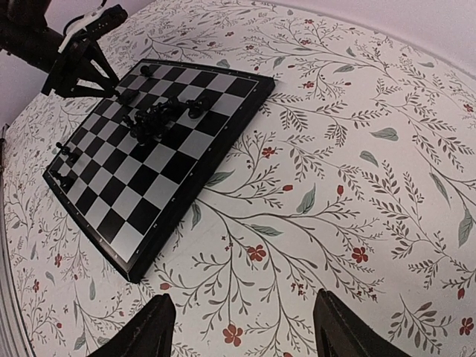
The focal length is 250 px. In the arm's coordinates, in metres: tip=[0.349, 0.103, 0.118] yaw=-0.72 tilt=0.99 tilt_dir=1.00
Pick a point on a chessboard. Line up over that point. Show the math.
Chessboard: pixel (131, 191)
Where the gripper would land: (274, 308)
Error right in the picture ≈ -0.147 m
Error up in the picture ≈ 0.121 m
Picture right, in the arm's axes = (cos(yaw), sin(yaw)) = (cos(-0.72), sin(-0.72)) = (0.752, -0.659)
Picture up, in the arm's axes = (-sin(yaw), cos(yaw)) = (0.659, 0.752)
Move = error right * picture right + error up * picture up = -0.147 * (0.752, -0.659) + 0.121 * (0.659, 0.752) = (-0.031, 0.188) m
Target = tip + move = (0.349, 0.103) + (-0.031, 0.188) = (0.318, 0.291) m
Distance to move = sqrt((-0.031)^2 + 0.188^2) = 0.191 m
Already lined up (within 0.02 m)? 0.191 >= 0.02, so no
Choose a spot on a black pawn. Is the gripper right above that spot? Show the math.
Black pawn: pixel (67, 181)
Where the gripper would land: (274, 308)
Error right in the picture ≈ -0.268 m
Error up in the picture ≈ 0.148 m
Picture right, in the arm's axes = (cos(yaw), sin(yaw)) = (cos(-0.72), sin(-0.72)) = (0.752, -0.659)
Picture up, in the arm's axes = (-sin(yaw), cos(yaw)) = (0.659, 0.752)
Move = error right * picture right + error up * picture up = -0.268 * (0.752, -0.659) + 0.148 * (0.659, 0.752) = (-0.104, 0.288) m
Target = tip + move = (0.349, 0.103) + (-0.104, 0.288) = (0.245, 0.391) m
Distance to move = sqrt((-0.104)^2 + 0.288^2) = 0.306 m
Lined up (within 0.02 m)? 0.306 >= 0.02, so no
